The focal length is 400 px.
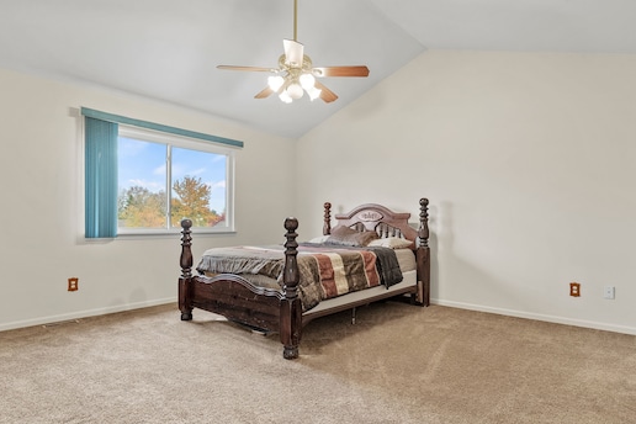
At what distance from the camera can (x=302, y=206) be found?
5849 millimetres

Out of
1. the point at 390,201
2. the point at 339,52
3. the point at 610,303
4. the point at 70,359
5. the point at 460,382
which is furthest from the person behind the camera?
the point at 390,201

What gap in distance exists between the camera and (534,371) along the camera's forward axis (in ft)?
7.96

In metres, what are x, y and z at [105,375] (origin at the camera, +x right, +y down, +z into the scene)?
(-1.28, 0.99, 2.46)

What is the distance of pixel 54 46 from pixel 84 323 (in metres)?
2.34

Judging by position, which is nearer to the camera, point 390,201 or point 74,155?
point 74,155

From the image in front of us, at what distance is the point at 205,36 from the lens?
3.55 m

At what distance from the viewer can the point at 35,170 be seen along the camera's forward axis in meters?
3.63

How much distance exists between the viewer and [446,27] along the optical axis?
378 cm

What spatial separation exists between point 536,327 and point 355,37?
3242 millimetres

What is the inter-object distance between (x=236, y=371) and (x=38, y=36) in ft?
9.60

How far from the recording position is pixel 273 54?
3.92 m

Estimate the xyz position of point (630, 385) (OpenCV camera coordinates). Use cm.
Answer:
(183, 101, 220)

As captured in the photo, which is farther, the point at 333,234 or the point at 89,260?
the point at 333,234

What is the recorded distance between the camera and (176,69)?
3900 mm

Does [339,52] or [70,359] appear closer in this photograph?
[70,359]

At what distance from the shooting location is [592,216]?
347cm

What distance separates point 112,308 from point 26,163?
1532mm

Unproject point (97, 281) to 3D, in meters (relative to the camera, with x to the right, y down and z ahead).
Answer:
(-2.13, 0.68, 3.99)

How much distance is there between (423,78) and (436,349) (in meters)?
3.12

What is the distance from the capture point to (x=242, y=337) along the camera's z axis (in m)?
3.22

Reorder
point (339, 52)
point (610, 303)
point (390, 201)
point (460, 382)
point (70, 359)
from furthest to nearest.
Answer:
1. point (390, 201)
2. point (339, 52)
3. point (610, 303)
4. point (70, 359)
5. point (460, 382)

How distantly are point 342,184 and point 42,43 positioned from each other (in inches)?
133
